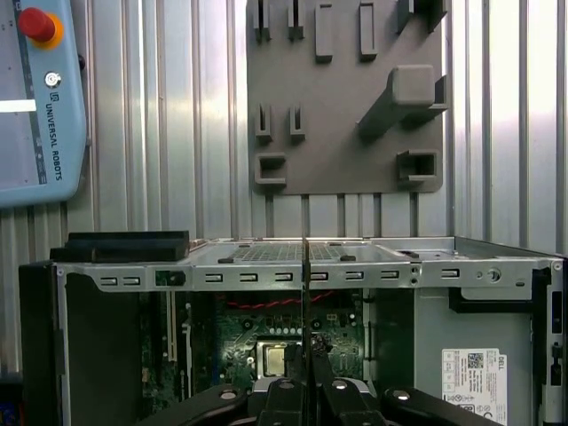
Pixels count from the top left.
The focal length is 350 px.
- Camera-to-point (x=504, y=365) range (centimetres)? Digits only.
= 23.1
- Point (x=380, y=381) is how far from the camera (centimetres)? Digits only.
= 34.4
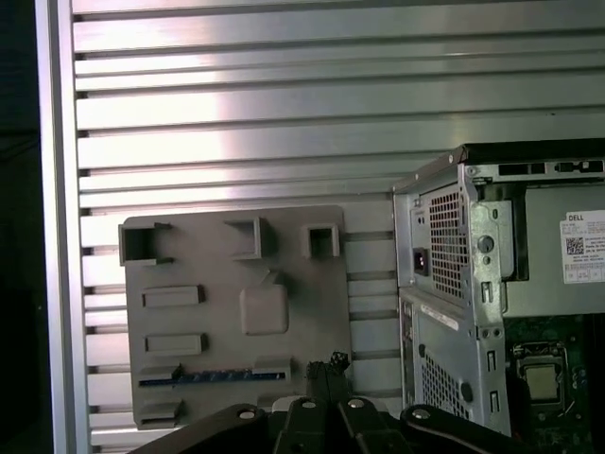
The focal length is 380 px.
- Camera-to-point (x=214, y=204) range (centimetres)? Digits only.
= 37.8
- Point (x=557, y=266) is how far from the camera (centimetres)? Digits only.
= 22.0
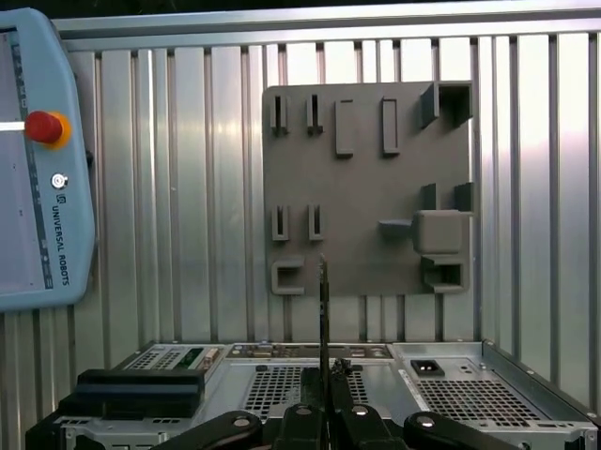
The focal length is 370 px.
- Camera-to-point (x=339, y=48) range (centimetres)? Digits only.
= 38.4
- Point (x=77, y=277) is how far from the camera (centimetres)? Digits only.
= 36.3
